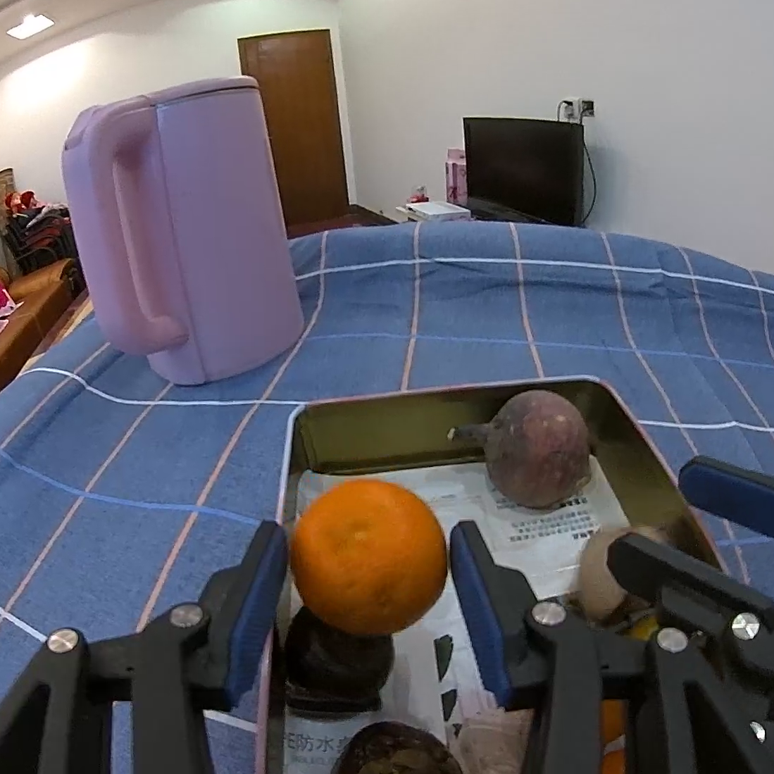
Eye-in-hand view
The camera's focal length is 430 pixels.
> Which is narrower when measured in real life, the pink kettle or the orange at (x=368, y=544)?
the orange
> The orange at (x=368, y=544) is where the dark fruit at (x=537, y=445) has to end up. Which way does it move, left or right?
left
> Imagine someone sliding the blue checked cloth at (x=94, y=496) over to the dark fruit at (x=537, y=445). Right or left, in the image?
right
